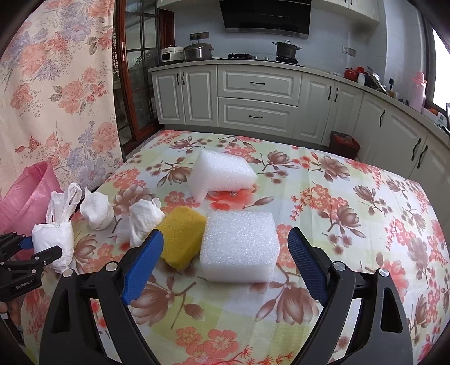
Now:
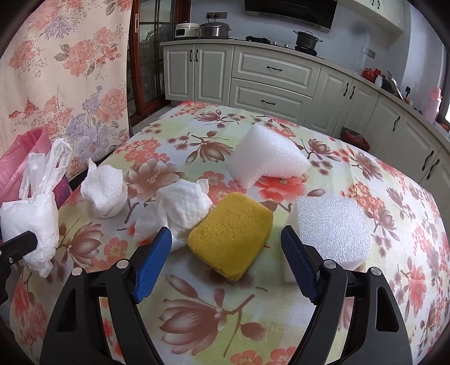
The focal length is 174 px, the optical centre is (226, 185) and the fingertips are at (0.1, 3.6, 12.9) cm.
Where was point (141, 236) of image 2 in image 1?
[121, 240]
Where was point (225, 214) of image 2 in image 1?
[171, 221]
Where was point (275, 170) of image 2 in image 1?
[219, 185]
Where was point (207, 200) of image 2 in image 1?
[159, 212]
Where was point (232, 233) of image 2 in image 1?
[174, 234]
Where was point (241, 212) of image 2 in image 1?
[182, 219]
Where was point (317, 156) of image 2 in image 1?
[273, 167]
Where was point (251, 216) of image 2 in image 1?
[189, 222]
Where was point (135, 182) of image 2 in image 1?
[120, 203]
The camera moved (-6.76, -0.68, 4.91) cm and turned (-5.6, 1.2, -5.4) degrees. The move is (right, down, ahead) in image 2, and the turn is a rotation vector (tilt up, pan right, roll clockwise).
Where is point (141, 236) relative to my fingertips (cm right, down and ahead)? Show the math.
In image 1: (121, 240)
Lens distortion: too large to triangulate
Depth by eye ≈ 13.9 cm
Right of the camera ≈ -7.6 cm
Down from the camera ≈ 4.6 cm
From the fingertips = (right, down, depth) - fingertips = (-7.6, 4.6, 13.9) - (0.1, 3.6, 12.9) = (-7.7, 1.0, 1.0) cm
Is that point where the fingertips would close? no
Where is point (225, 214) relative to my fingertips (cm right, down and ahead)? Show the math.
In image 1: (171, 221)
Lens distortion: small
Corrected for the turn = (171, 221) rotated by (5.6, -1.2, 5.4) degrees = (165, 198)
Parallax in x = 165 - 225 = -60 px
Pixels from centre = 165 - 226 = -61 px
Depth = (focal length * move right - pixels from centre * move ahead) / parallax = (174 * (-6.76) - (-61) * 4.91) / (-60) = (-1176.24 - (-299.51)) / (-60) = -876.73 / (-60) = 14.6 cm
Right of the camera = (x - centre x) * depth / focal length = (225 - 226) * 14.6 / 174 = -0.1 cm
Down from the camera = (y - centre y) * depth / focal length = (214 - 185) * 14.6 / 174 = 2.4 cm
From the fingertips = (right, down, depth) - fingertips = (-0.1, 2.4, 14.6) - (0.1, 3.6, 12.9) = (-0.2, -1.2, 1.7) cm
Is that point where the fingertips would close? no
